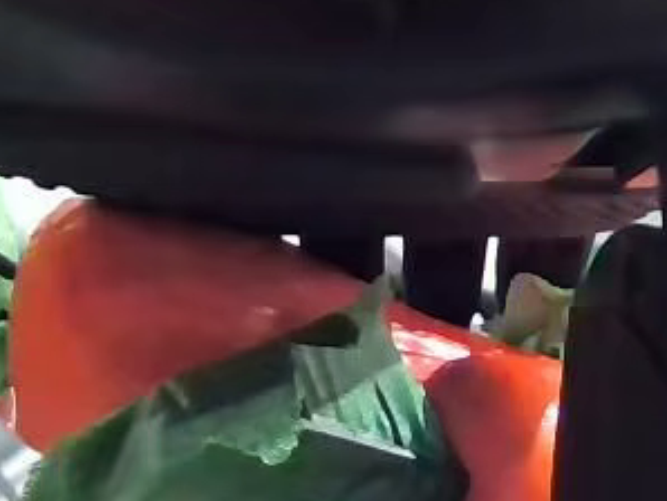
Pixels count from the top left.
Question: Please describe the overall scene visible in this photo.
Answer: A large, smooth red-orange object lies beneath dark structures that fill the top of the view. A green, leaf-like piece with a jagged edge overlaps it in the foreground. Bright light shows through narrow gaps between dark vertical bars in the background.

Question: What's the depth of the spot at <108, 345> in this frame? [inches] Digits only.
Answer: 3.1

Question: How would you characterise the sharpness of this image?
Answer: Soft and somewhat blurry.

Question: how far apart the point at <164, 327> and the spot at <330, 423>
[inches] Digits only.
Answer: 0.9

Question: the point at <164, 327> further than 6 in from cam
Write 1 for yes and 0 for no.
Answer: 0

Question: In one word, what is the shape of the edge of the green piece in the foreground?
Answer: Jagged

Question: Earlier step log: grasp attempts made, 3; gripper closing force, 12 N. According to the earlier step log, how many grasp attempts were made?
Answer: The log records that 3 grasp attempts were made.

